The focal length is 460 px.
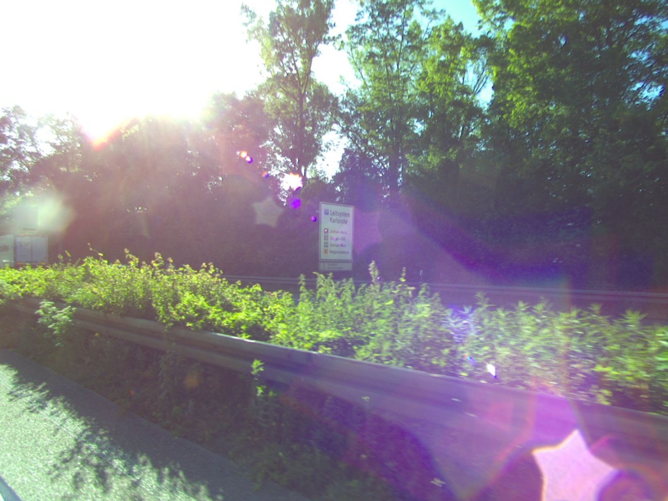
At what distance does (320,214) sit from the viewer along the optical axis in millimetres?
23931

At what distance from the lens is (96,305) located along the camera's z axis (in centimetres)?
650

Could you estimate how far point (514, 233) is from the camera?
64.4 ft

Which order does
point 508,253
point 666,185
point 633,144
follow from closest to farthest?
point 666,185
point 633,144
point 508,253

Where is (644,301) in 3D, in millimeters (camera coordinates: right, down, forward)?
(9503, 1504, 13588)

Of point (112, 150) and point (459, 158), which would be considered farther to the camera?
point (112, 150)

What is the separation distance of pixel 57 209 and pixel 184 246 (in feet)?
110

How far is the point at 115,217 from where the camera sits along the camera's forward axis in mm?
49516

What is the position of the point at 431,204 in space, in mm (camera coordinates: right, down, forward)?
(4927, -2265, 22990)

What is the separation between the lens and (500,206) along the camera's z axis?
2039 centimetres

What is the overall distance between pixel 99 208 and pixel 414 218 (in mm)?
45883

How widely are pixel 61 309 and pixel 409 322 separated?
8449mm

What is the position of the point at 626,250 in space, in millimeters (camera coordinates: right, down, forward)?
(11830, -12, 18018)

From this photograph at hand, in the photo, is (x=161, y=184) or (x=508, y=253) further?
(x=161, y=184)

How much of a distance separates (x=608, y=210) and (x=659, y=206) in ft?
5.22

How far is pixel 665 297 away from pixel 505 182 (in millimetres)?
8975

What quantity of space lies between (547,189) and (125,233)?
39.1m

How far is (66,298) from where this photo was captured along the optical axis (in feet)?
25.5

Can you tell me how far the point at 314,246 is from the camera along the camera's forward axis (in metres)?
26.9

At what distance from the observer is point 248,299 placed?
265 inches

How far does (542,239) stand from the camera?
18985mm

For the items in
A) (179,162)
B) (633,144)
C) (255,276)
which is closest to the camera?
(633,144)
